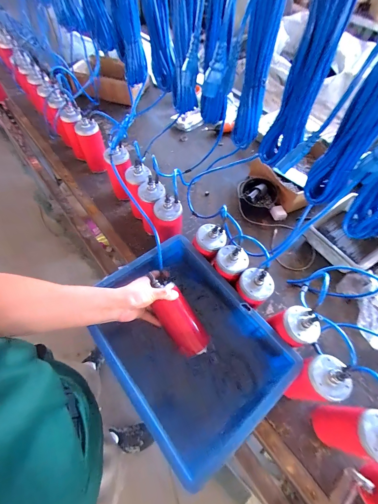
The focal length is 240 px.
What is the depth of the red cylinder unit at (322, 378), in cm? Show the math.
Edge pixels: (285, 390), (352, 390)
Real size ~ 13.7 cm
Size in the image = 352 - 285 = 67 px
Distance = focal length * real size / size in the image = 240 * 13.7 / 67 = 49.1 cm
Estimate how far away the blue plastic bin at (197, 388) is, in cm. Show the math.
Edge pixels: (101, 280), (251, 433)
Real size ~ 48.3 cm
Size in the image = sqrt((251 - 101)**2 + (433 - 280)**2) = 214 px
Distance = focal length * real size / size in the image = 240 * 48.3 / 214 = 54.2 cm
